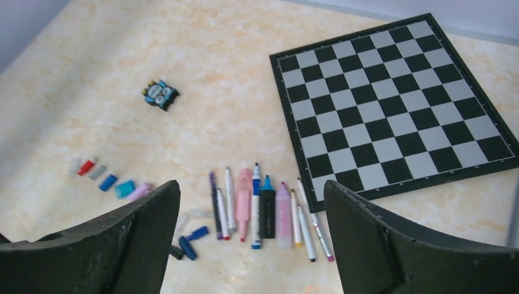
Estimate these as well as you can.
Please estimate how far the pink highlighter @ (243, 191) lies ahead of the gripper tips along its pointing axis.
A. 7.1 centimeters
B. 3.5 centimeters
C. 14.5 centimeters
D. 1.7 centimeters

C. 14.5 centimeters

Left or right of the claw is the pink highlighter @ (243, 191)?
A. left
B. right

A. left

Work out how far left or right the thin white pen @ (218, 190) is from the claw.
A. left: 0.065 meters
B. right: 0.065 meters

A. left: 0.065 meters

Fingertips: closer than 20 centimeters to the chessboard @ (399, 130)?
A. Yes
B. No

B. No

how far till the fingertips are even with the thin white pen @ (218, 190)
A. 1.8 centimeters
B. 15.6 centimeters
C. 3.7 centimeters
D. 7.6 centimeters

B. 15.6 centimeters

